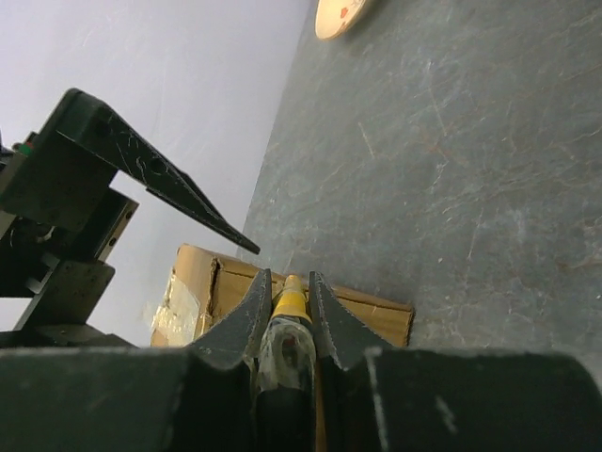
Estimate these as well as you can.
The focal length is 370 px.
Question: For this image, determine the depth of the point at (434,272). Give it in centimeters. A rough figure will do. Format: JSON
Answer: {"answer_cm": 24}

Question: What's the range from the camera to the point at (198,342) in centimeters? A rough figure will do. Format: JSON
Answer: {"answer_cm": 8}

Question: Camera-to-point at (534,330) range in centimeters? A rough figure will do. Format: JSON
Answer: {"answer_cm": 17}

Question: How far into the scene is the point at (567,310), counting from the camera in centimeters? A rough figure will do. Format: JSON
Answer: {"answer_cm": 16}

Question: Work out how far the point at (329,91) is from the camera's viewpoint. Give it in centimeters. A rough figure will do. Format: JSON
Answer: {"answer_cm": 49}

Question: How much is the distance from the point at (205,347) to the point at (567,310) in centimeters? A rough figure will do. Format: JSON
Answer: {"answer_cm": 17}

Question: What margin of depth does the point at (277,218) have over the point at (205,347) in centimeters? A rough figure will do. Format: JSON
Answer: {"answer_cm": 47}

